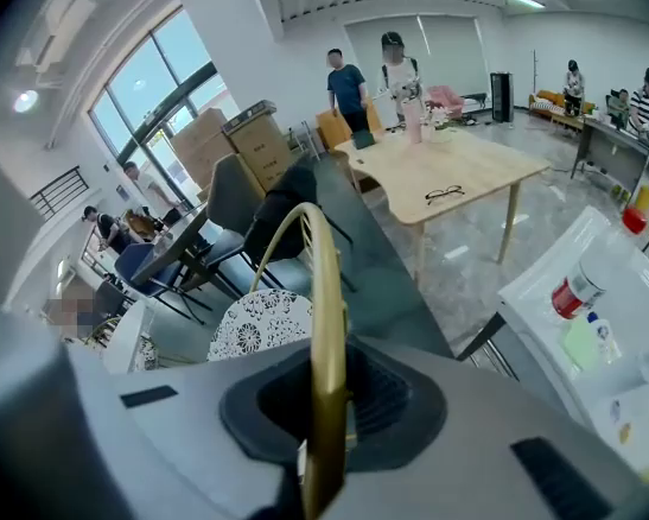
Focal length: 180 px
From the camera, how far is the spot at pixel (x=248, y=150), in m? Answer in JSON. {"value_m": 2.41}
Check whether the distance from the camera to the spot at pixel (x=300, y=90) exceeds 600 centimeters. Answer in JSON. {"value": false}
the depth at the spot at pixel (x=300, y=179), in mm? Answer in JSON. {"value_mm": 554}
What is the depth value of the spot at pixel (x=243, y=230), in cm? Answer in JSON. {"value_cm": 88}
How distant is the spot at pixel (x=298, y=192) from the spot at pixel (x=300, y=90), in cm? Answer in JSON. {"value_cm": 406}
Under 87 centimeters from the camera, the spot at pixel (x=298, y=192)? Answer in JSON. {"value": true}
